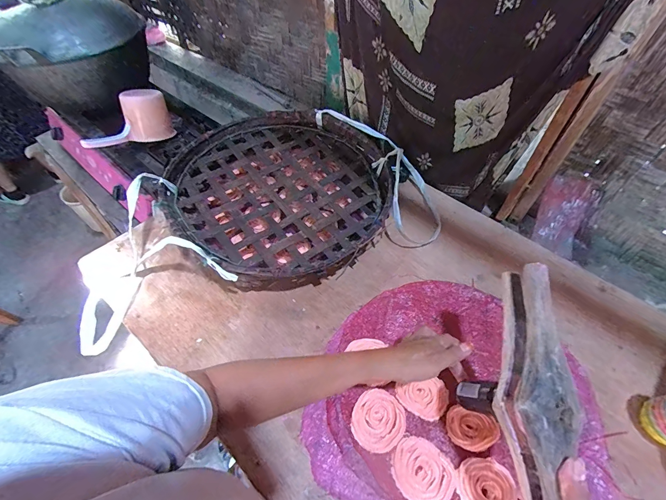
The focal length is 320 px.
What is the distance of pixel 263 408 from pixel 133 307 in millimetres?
335

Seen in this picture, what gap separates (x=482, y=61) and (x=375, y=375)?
20.59 inches

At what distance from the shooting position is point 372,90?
0.702m

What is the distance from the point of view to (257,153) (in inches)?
29.20

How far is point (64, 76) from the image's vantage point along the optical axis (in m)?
1.138

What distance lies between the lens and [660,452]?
0.458 metres

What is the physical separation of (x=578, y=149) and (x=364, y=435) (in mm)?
674

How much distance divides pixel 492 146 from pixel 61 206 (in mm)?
2337

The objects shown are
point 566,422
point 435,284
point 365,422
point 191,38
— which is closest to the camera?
point 566,422

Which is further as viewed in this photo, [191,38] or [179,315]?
[191,38]

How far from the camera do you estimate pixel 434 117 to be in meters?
0.661

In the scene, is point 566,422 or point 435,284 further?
point 435,284

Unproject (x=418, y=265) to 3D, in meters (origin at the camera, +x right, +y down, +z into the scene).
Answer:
(0.166, 0.030, 0.627)

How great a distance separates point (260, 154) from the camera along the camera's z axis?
74.3cm

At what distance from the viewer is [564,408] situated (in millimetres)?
310

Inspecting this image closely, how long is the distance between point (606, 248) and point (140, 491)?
882 millimetres

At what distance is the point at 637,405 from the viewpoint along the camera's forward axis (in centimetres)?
47.7

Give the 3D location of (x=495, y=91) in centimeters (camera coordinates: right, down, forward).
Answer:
(27.6, -26.8, 54.7)

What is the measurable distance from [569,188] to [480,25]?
0.394m

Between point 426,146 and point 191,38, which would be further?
point 191,38

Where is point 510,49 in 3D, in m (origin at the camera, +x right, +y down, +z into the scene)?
(0.273, -0.310, 0.498)

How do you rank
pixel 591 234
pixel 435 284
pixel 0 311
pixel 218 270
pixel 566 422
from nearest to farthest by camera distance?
pixel 566 422 → pixel 218 270 → pixel 435 284 → pixel 591 234 → pixel 0 311

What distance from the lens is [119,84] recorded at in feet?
3.766
